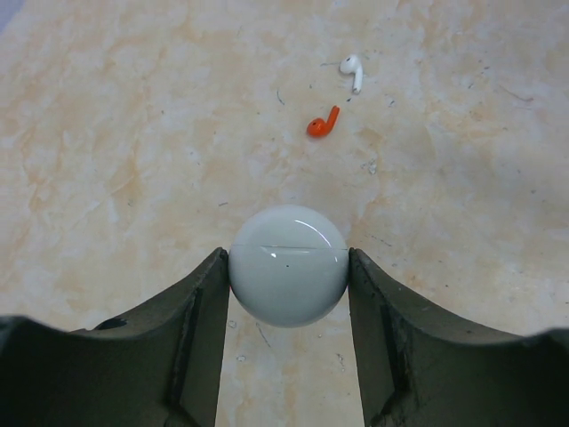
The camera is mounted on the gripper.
**Is the round glossy white case located at 288,265 more remote from the camera than point 197,360?**
yes

**Would point 169,398 be farther from the viewpoint than point 549,60?**
no

**i need the depth for point 147,223
Give it in mm. Roughly is fine. Don't use digits.**
two hundred eighty-four millimetres

**What's the camera depth reading for point 257,107? Give it in mm. Roughly is fine. Don't use digits.**
two hundred ninety-seven millimetres

